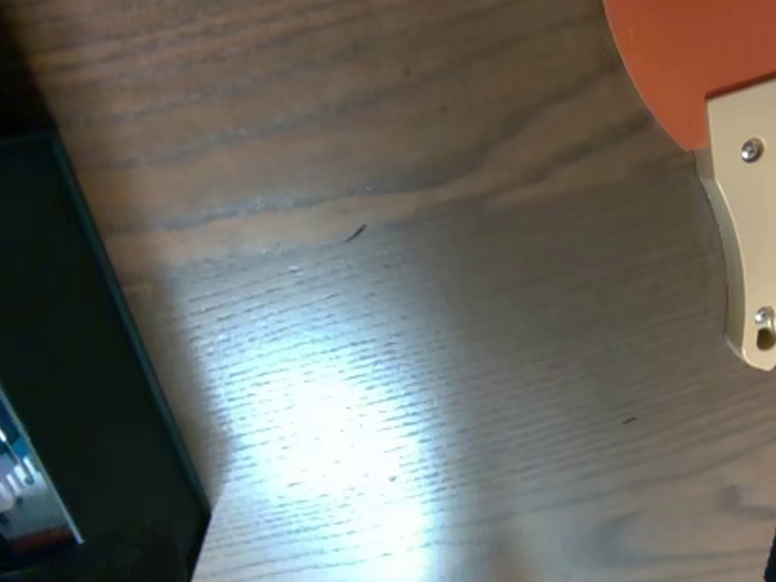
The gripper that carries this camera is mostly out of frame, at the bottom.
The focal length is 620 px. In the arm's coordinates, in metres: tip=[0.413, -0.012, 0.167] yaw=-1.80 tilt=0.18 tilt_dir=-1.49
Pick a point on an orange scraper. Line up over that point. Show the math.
Orange scraper: at (727, 56)
Spot straight below the gripper: (401, 264)
Error right in the picture ~ 0.124 m
Error up in the picture ~ 0.082 m
Picture right, in the arm's axes = (cos(yaw), sin(yaw)) = (cos(-1.80), sin(-1.80)) = (-0.227, -0.974)
Picture up, in the arm's axes = (-sin(yaw), cos(yaw)) = (0.974, -0.227)
Move = error right * picture right + error up * picture up = 0.124 * (-0.227, -0.974) + 0.082 * (0.974, -0.227) = (0.052, -0.139) m
Target = tip + move = (0.413, -0.012) + (0.052, -0.139) = (0.465, -0.151) m
Length of the move = sqrt(0.052**2 + (-0.139)**2) = 0.148 m
Lined up before the move (within 0.02 m)? 0.148 >= 0.02, so no
